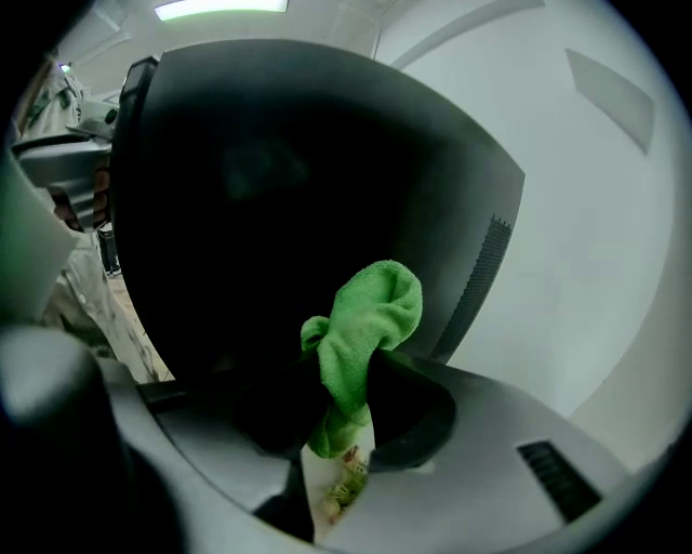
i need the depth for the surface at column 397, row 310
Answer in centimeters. around 10.0 cm
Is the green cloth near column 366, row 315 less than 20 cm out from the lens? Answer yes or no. yes
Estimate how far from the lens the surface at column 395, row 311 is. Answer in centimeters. around 9.9 cm
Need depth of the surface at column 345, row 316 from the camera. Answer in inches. around 4.0 in
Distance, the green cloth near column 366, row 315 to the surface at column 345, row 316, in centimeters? around 1.3 cm
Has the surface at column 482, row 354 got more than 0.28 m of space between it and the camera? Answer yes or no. yes
